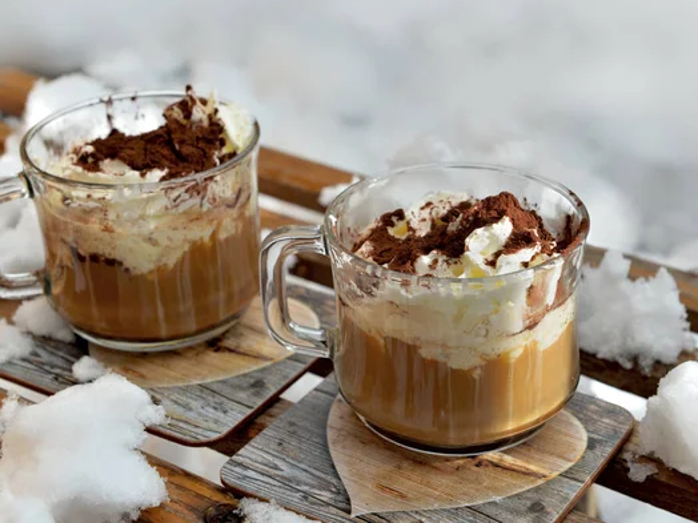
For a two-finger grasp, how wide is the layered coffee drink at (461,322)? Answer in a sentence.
Side to side, the width of the layered coffee drink at (461,322) is about 8.7 centimeters.
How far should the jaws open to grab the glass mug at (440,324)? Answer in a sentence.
To grasp the glass mug at (440,324), the gripper must open about 9.9 centimeters.
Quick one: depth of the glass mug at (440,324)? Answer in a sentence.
From where the picture was taken, the glass mug at (440,324) is about 53.0 centimeters away.
